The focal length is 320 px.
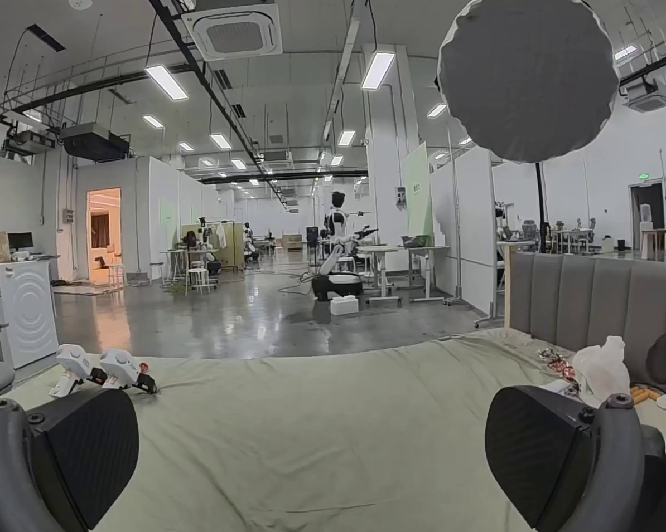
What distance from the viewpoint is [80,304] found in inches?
163.15

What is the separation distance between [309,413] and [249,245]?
6.935 meters

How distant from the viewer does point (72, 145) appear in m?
4.969

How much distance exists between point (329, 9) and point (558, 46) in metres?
5.406

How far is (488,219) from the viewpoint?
2829mm

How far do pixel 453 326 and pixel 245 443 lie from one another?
264.5 cm

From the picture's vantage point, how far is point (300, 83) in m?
6.893

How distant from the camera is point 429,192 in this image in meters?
4.028

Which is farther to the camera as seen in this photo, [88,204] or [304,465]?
[88,204]

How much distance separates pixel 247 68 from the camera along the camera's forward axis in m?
6.292

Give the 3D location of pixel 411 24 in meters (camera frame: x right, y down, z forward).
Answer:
(1.662, -4.717, 4.915)

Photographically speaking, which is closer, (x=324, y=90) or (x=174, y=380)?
(x=174, y=380)

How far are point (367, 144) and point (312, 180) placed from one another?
73.81 inches

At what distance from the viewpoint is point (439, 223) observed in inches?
165.96

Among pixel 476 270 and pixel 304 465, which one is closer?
pixel 304 465

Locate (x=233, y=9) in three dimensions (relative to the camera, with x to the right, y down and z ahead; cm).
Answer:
(-96.6, -255.8, 235.0)

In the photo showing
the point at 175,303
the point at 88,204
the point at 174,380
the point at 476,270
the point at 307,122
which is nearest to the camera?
the point at 174,380

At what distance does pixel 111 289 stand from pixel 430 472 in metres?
6.636

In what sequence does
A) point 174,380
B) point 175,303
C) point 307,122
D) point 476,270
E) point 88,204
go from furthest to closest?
point 307,122
point 88,204
point 175,303
point 476,270
point 174,380

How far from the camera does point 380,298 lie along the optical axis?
4.114 metres

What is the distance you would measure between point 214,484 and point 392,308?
356.8 centimetres

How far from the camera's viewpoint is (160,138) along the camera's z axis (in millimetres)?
6937

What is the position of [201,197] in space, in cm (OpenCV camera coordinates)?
(-328.1, -167.4, 727.9)
